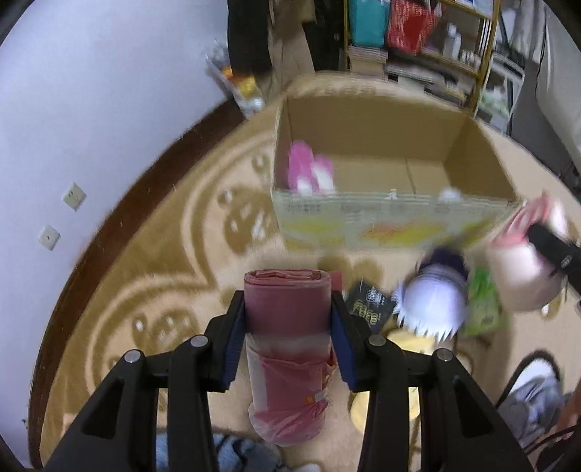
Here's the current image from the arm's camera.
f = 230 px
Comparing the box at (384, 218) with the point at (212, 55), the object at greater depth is the point at (212, 55).
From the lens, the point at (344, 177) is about 0.30 metres away.
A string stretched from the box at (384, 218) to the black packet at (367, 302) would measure 0.08 metres.
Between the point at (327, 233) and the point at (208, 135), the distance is 1.17 metres.
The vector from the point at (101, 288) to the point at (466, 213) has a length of 0.47 metres.
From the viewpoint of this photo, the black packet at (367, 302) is 0.20 metres away.
